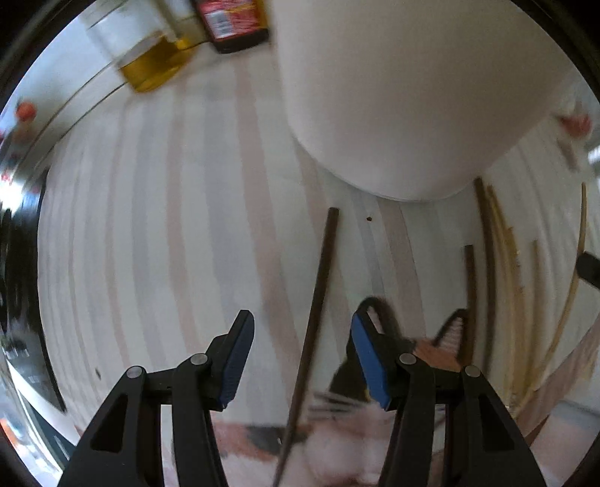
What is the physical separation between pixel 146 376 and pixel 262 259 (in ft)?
0.287

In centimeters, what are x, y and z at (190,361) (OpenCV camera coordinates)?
(-4.2, 4.1, 7.3)

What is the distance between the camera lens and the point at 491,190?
0.123 meters

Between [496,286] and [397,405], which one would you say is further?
[496,286]

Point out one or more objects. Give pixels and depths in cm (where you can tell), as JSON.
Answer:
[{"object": "white utensil holder", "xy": [405, 86]}, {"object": "dark chopstick", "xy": [315, 314], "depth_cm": 12.4}, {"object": "dark sauce bottle", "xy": [233, 22]}, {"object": "oil bottle", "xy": [153, 56]}]

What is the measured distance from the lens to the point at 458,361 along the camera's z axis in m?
0.114

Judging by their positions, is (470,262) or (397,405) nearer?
(397,405)

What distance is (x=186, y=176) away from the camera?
140 millimetres

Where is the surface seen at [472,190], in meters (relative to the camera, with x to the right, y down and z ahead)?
(0.119, -0.045, 0.124)

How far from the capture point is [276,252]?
129 millimetres

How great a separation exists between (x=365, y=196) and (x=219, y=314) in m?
0.111

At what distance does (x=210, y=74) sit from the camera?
15.2cm

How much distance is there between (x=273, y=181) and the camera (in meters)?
0.134

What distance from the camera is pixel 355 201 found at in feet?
0.423

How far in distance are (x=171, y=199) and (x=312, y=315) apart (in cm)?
12.2

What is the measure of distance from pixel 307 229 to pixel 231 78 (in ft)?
0.500

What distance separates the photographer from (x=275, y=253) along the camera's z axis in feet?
0.424
